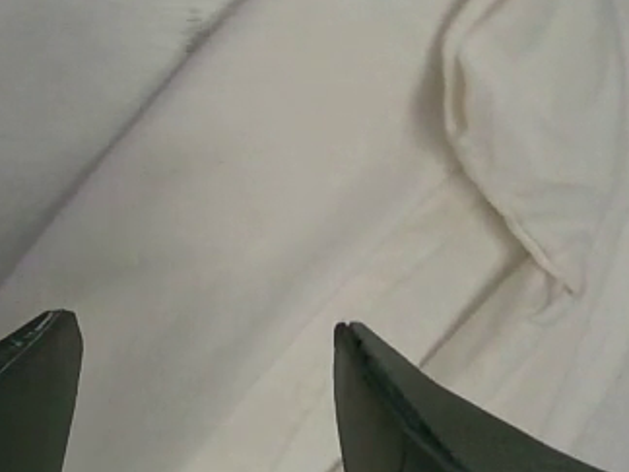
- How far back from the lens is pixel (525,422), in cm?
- I'd say 32.3 cm.
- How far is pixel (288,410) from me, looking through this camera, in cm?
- 24.8 cm.
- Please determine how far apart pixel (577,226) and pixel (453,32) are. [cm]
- About 10.1 cm apart.
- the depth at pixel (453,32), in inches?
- It's about 9.8 in away.
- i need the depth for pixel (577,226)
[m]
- It's 0.306 m away.
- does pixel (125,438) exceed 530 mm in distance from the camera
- no
